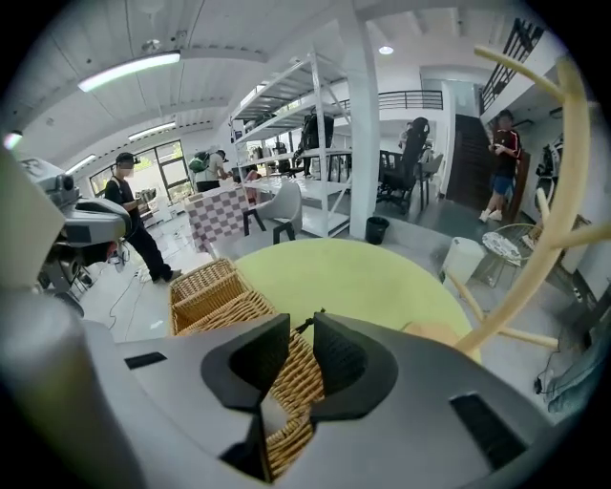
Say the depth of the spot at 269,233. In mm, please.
1180 millimeters
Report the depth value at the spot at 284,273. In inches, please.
14 inches
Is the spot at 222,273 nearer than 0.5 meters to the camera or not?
yes
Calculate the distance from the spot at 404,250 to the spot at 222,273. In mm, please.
1784 millimeters
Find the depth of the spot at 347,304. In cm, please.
28 centimeters
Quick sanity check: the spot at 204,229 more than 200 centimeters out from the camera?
no
